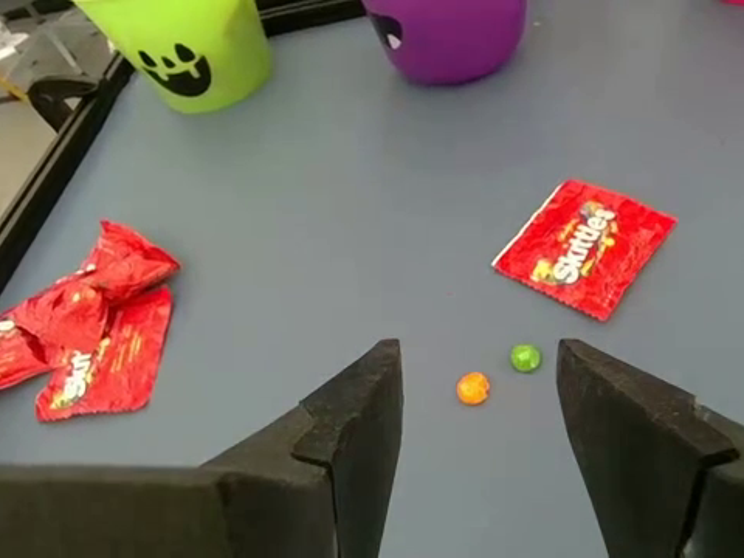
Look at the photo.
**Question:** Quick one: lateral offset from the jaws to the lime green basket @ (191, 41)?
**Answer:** 0.210 m to the left

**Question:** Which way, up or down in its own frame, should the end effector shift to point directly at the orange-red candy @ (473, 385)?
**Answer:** down

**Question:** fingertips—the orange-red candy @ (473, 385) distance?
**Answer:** 0.145 m

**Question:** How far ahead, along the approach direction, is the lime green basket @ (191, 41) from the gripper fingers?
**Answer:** 0.352 m

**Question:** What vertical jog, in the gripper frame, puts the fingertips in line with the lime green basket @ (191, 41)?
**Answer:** 0.104 m up

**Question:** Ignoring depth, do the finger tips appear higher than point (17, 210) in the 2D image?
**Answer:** no

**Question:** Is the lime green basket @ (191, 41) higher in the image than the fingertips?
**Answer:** yes

